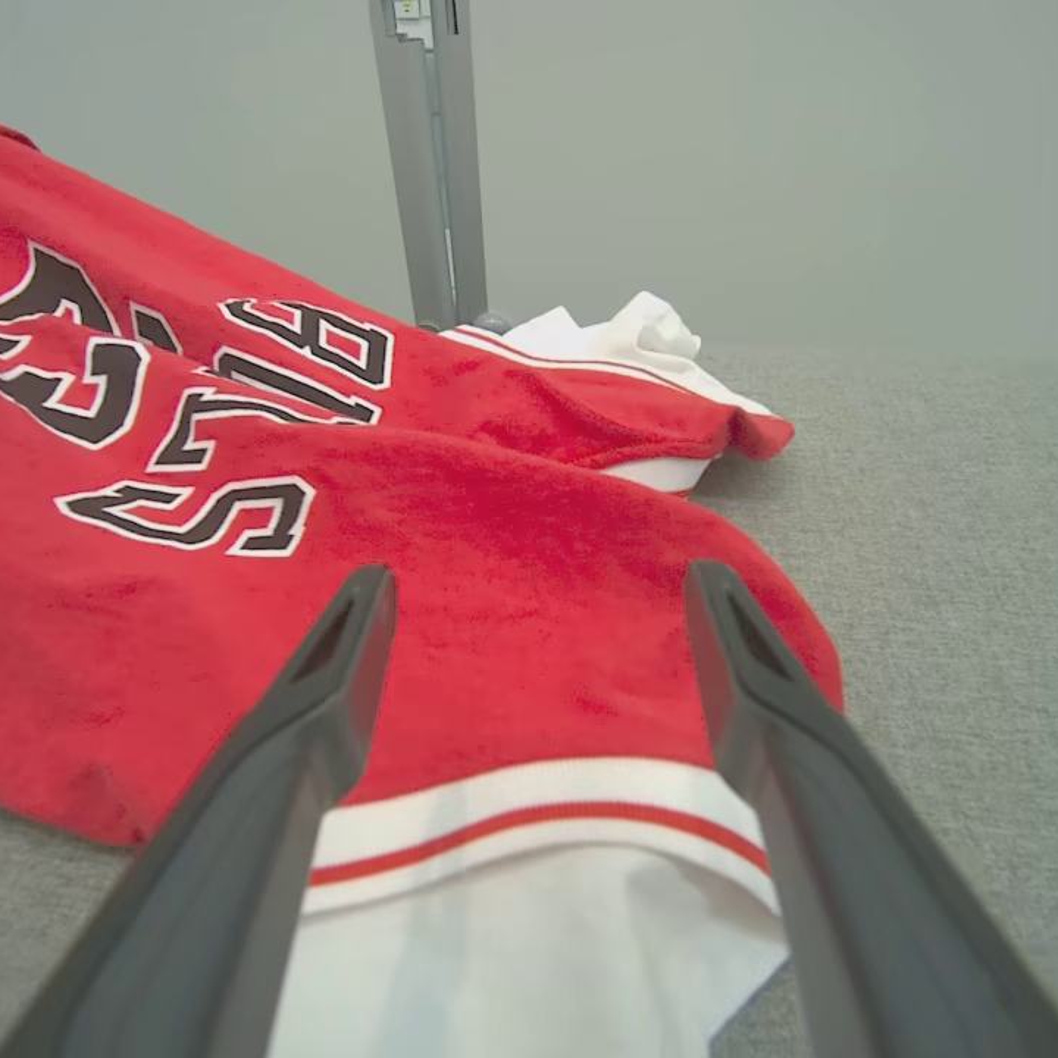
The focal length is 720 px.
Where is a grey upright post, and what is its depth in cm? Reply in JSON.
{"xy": [434, 162], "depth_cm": 47.8}
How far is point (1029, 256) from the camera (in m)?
0.47
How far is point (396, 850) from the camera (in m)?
0.15
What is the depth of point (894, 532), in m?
0.23
